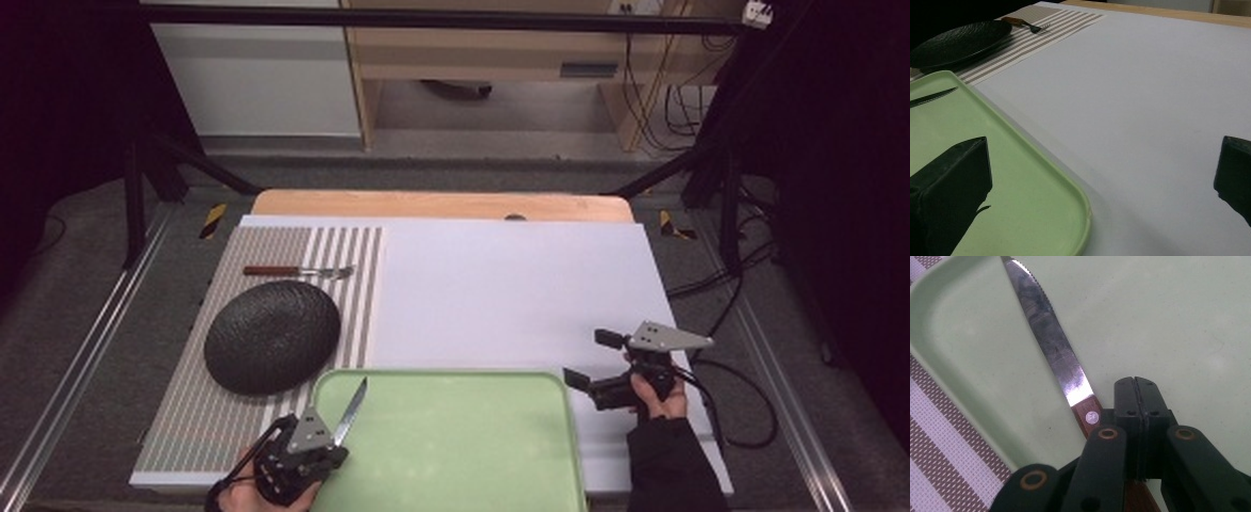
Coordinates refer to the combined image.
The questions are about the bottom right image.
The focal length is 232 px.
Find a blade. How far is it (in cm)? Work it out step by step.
Pixel: (1046, 331)
Endpoints: (1035, 335), (1058, 324)
Size in pixels = √((1058 - 1035)² + (335 - 324)²) = 25 px
True size ≈ 1.4 cm
Distance from the camera = focal length × true size / size in pixels = 232 × 1.4 / 25 = 13.0 cm
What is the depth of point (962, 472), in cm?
10.9
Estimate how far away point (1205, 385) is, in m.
0.120
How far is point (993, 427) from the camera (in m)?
0.106
